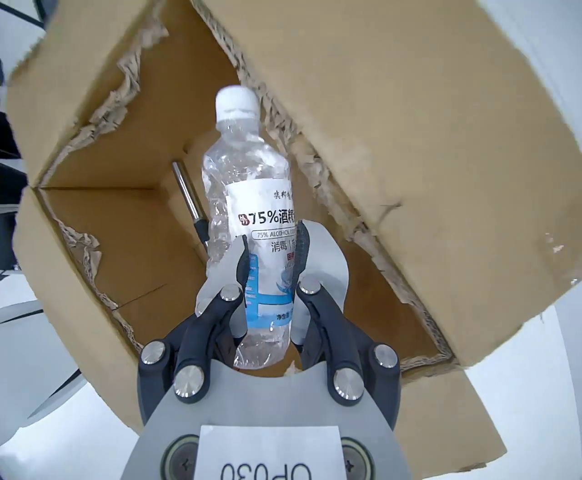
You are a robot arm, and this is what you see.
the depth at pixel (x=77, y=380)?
54.6 cm.
